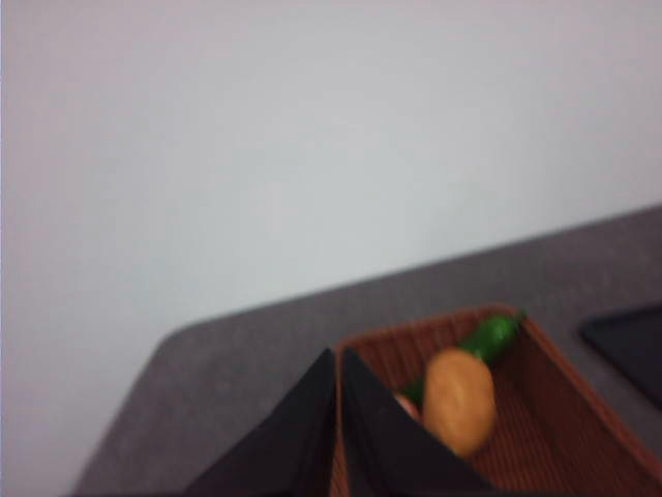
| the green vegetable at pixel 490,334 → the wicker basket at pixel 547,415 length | 9 cm |
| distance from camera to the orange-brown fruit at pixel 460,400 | 35 cm |
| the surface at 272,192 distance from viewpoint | 71 cm |
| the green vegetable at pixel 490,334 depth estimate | 44 cm |
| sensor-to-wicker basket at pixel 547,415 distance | 38 cm |
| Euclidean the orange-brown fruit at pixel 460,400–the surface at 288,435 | 30 cm |
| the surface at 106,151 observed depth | 66 cm |
